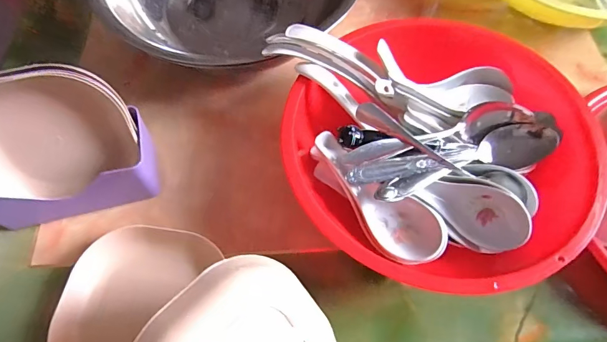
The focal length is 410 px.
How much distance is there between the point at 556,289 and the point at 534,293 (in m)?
0.019

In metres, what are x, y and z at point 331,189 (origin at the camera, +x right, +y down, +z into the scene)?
(0.024, 0.016, 0.357)

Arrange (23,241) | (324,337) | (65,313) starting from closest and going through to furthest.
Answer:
(324,337)
(65,313)
(23,241)

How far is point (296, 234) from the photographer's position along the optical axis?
1.200 ft

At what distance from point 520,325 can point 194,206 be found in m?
0.299

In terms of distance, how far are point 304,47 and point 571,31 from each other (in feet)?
1.105

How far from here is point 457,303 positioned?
0.333 m

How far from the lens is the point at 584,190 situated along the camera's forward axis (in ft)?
1.017

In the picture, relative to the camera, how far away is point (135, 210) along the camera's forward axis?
1.253ft

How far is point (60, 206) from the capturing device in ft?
1.202

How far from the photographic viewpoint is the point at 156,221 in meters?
0.376

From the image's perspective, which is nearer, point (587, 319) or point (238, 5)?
point (587, 319)

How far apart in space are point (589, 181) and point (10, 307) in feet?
1.577

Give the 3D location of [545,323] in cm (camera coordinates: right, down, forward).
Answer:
(19.7, 12.4, 33.1)

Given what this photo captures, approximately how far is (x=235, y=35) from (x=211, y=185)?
0.186 metres

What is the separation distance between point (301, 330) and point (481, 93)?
27.1 centimetres

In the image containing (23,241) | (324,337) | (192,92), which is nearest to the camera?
(324,337)

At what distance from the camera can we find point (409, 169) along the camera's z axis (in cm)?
32.6

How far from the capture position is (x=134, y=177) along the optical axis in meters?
0.336

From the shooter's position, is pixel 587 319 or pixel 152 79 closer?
pixel 587 319

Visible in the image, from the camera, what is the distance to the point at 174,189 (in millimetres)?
391

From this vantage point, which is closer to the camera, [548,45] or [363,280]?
[363,280]

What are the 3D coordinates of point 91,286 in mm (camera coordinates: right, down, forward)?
(-173, 94, 330)
